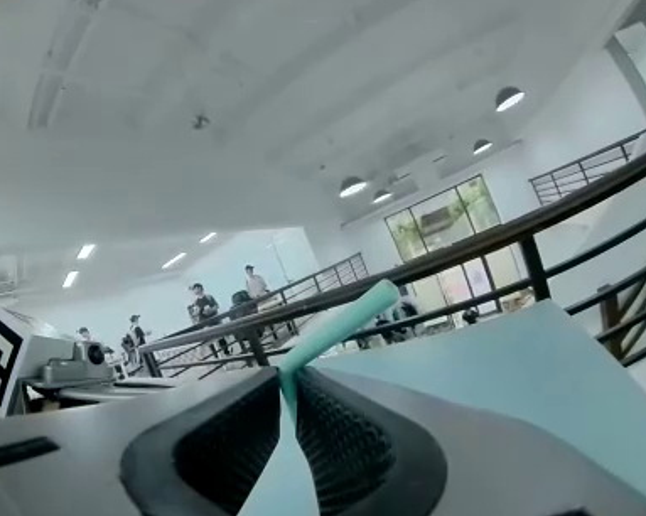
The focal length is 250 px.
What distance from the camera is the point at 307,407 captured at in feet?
0.32

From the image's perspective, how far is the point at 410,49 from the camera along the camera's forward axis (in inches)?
127.37

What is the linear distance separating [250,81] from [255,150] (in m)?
1.54

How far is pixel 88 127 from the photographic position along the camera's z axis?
2.03 meters

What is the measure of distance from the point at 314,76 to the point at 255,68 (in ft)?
3.10

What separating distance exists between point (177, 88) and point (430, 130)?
5.71 m

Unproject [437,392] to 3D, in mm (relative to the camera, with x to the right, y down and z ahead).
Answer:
(305, 348, 613)

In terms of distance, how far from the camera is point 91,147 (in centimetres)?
225.7

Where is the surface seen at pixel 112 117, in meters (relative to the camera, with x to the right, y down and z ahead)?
(-2.444, -1.666, 2.137)

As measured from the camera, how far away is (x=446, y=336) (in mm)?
917

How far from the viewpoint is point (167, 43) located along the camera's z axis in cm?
174.1

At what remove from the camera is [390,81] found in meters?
3.82

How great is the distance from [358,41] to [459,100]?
131.16 inches

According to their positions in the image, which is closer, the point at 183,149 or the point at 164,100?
the point at 164,100

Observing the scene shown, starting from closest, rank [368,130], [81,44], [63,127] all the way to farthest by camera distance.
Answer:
1. [81,44]
2. [63,127]
3. [368,130]

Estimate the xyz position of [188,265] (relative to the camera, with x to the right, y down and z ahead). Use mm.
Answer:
(-3196, 207, 5540)

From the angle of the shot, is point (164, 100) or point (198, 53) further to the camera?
point (164, 100)

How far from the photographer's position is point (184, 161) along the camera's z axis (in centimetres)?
339.4

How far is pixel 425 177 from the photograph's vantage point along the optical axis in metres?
6.47

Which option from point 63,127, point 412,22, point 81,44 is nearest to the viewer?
point 81,44

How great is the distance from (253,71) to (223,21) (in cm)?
85.9

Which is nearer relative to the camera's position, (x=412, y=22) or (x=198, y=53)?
(x=198, y=53)

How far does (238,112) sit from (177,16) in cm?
171.5
